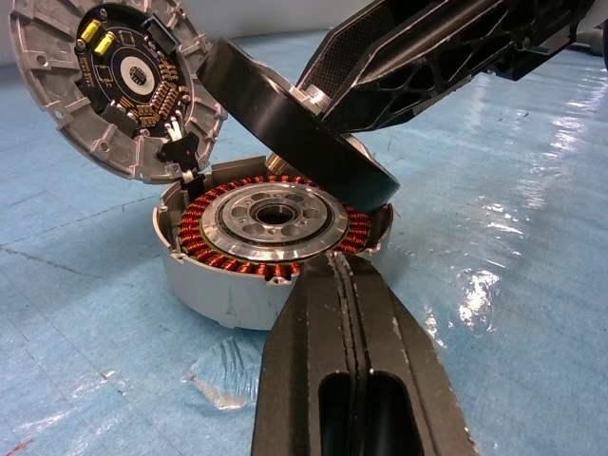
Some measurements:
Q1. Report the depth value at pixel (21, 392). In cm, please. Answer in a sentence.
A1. Measured from the camera, pixel (21, 392) is 12.4 cm away.

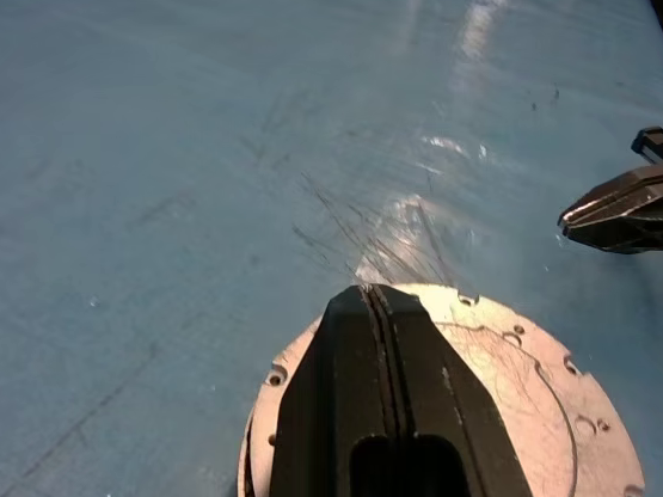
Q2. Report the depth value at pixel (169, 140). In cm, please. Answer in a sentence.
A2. Measured from the camera, pixel (169, 140) is 25.0 cm away.

